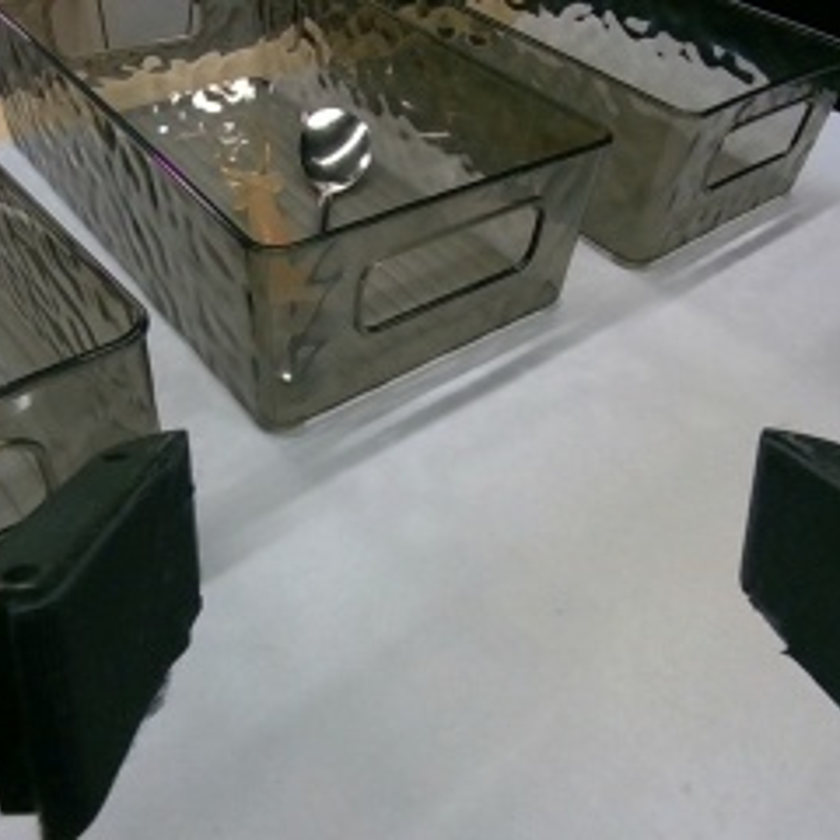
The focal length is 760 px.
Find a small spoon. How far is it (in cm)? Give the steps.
Location: (337, 134)
Edges: (306, 169), (365, 169)
Size in pixels = 365 - 306 = 59 px
Physical size ≈ 2.9 cm
Depth = focal length × physical size / size in pixels = 760 × 2.9 / 59 = 37.4 cm
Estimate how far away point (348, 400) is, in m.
0.275
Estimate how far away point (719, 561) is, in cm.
24.4
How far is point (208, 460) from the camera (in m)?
0.254
